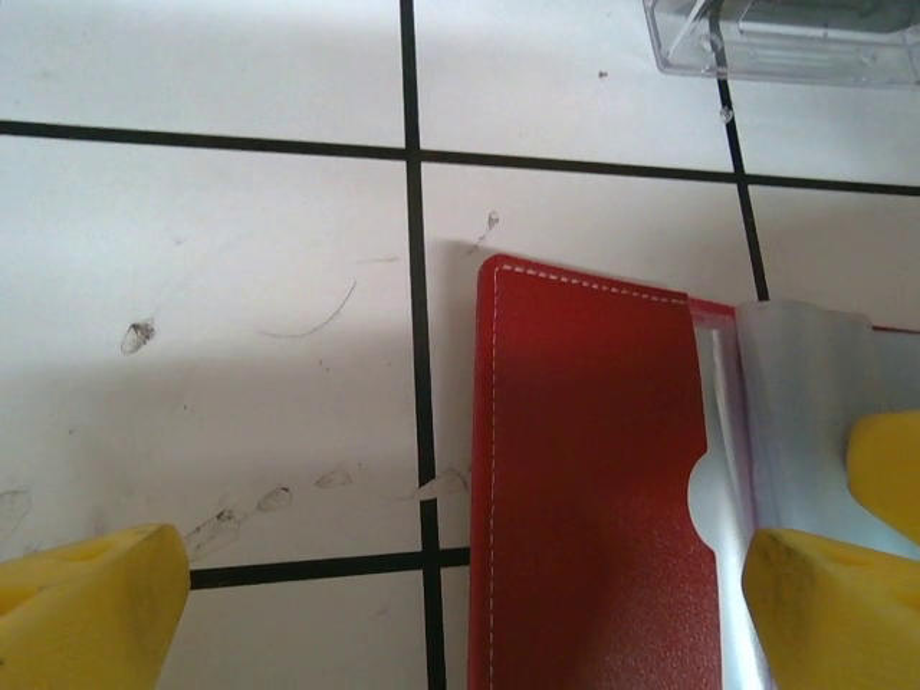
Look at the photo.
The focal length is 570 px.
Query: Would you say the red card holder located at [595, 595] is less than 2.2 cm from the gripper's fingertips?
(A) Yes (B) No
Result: B
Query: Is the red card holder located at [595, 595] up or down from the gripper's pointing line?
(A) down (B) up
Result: A
